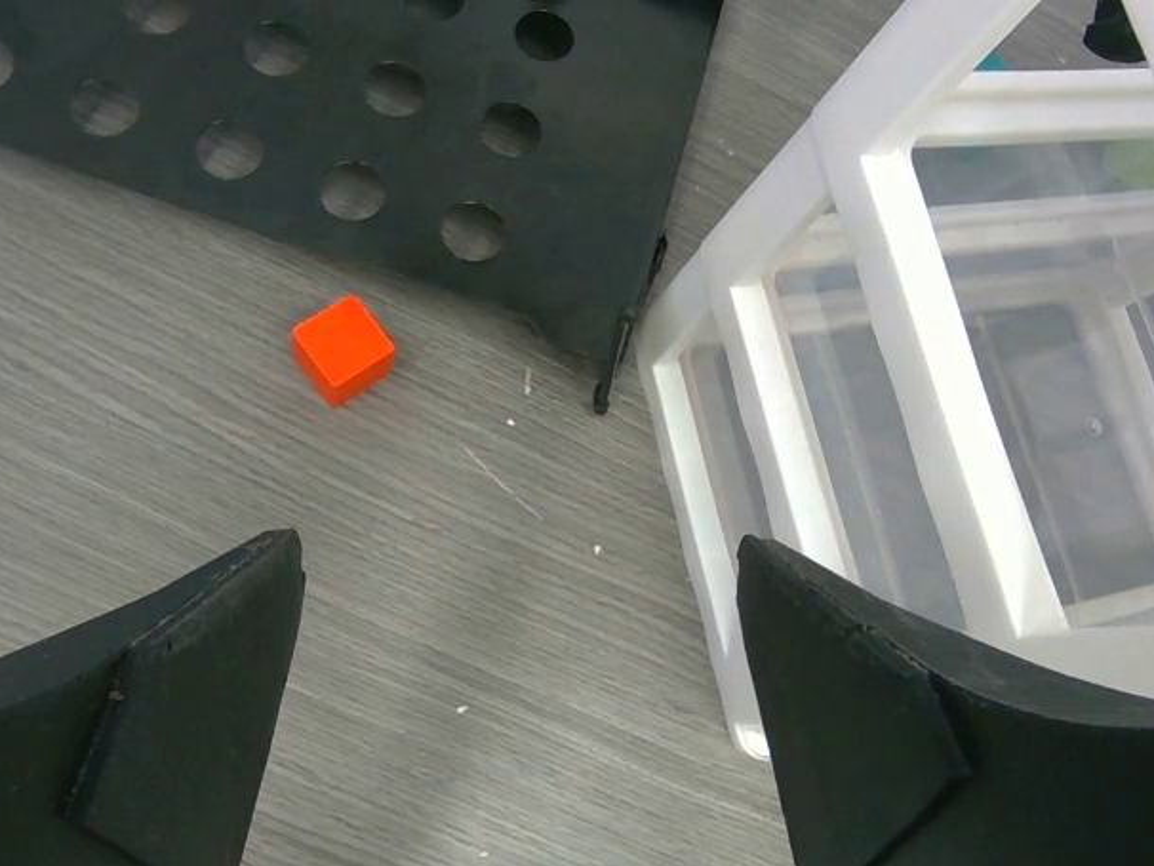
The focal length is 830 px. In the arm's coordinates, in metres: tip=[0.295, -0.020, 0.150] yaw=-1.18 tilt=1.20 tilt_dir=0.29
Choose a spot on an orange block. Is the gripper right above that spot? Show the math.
Orange block: at (343, 347)
Where the gripper would land: (421, 639)
Gap right in the picture ≈ -0.032 m
Gap up in the picture ≈ 0.091 m
Picture right, in the arm's axes = (cos(yaw), sin(yaw)) = (cos(-1.18), sin(-1.18)) = (0.381, -0.925)
Picture up, in the arm's axes = (-sin(yaw), cos(yaw)) = (0.925, 0.381)
Move = gap right × picture right + gap up × picture up = -0.032 × (0.381, -0.925) + 0.091 × (0.925, 0.381) = (0.072, 0.064) m
Goal = tip + move = (0.295, -0.020) + (0.072, 0.064) = (0.367, 0.044) m
Length of the move = √(0.072² + 0.064²) = 0.096 m
Lined up (within 0.02 m)? 0.096 ≥ 0.02, so no
